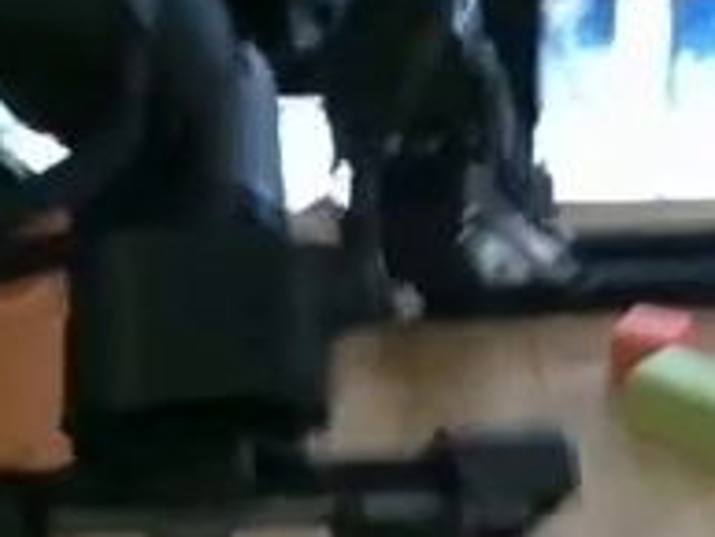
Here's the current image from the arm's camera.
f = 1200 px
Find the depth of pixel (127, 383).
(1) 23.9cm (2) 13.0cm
1
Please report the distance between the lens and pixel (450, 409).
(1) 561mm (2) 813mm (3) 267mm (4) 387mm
1
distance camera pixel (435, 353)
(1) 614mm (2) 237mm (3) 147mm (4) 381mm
1
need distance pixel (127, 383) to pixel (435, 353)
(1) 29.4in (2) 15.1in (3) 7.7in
2
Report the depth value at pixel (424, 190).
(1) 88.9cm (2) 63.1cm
2
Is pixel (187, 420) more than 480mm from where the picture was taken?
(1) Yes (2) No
2
